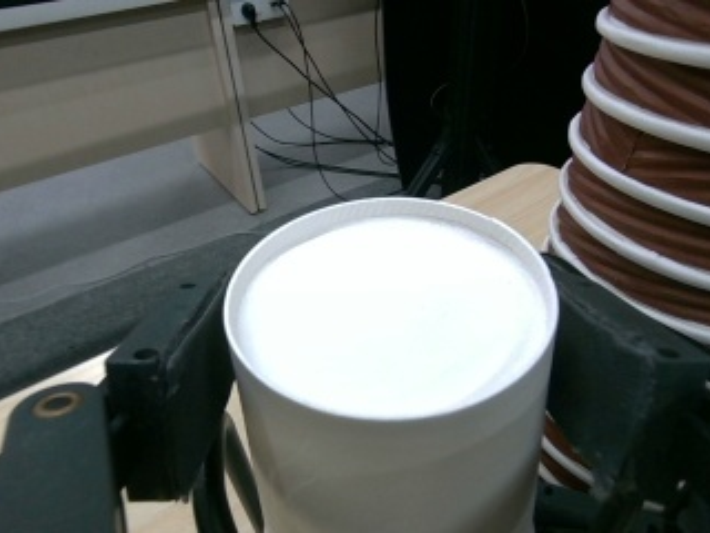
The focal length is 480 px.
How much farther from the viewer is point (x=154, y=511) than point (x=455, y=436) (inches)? 5.7 inches
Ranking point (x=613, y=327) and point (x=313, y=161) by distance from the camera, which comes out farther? point (x=313, y=161)
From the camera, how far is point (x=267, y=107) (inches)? 59.5 inches
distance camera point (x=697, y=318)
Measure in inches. 4.4 inches
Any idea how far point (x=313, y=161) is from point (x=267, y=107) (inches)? 15.6 inches
